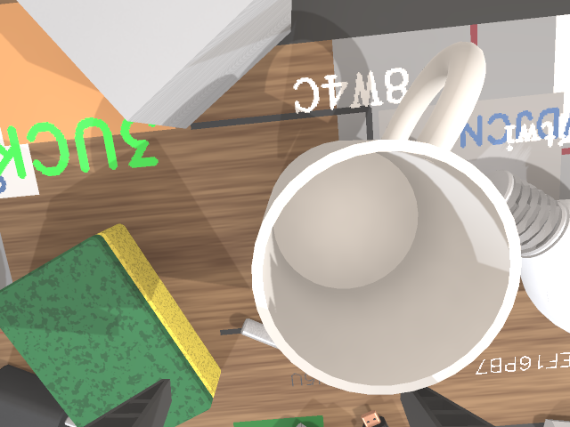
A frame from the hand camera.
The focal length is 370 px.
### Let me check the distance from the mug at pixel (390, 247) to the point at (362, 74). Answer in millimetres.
Roughly 80 millimeters

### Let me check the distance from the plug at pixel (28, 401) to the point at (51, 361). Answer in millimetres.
Roughly 35 millimeters

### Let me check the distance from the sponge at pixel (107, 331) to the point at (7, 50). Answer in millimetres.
Roughly 131 millimeters

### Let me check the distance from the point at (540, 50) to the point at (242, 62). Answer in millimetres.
Roughly 129 millimeters

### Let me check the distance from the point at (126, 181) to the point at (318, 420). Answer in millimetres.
Roughly 157 millimeters

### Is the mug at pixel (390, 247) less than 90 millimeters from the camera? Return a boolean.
False

